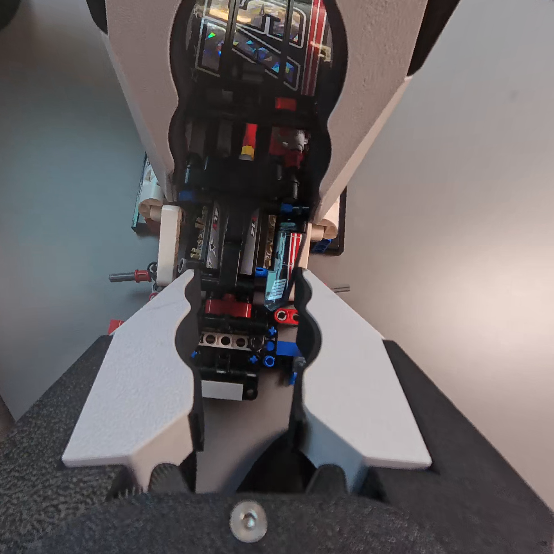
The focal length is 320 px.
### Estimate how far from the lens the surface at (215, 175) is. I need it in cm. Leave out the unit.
14.7

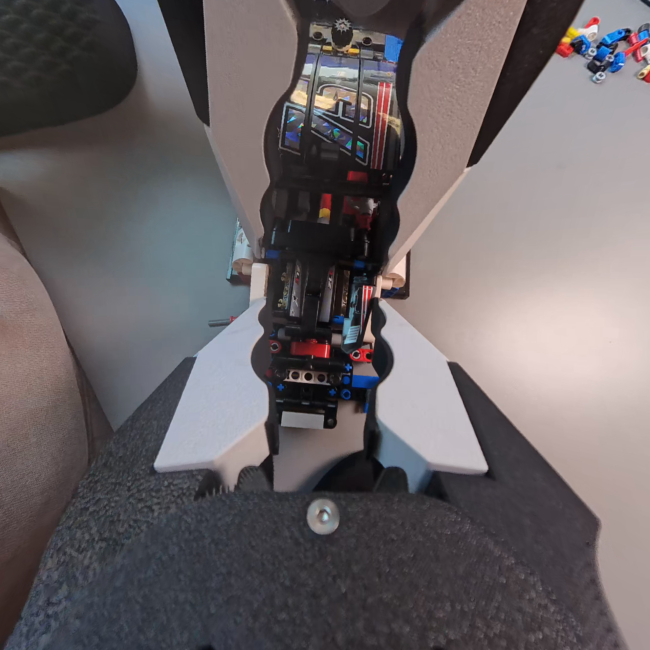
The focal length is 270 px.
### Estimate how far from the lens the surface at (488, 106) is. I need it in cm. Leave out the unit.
8.2

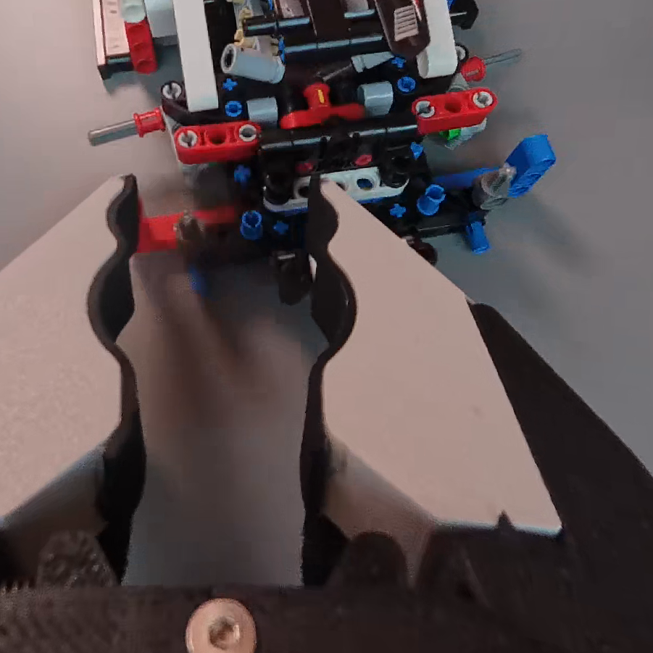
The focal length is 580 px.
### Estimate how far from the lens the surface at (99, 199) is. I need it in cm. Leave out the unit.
11.1

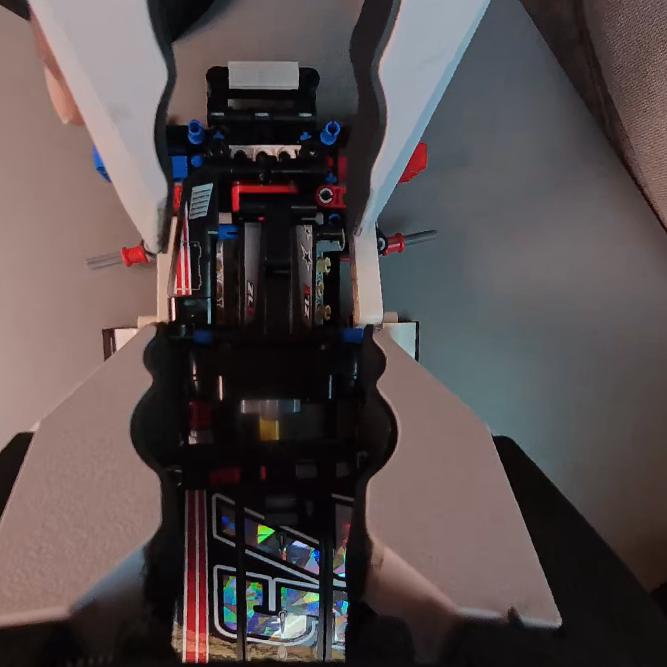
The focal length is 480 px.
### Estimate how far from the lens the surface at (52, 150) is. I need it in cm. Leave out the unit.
17.8

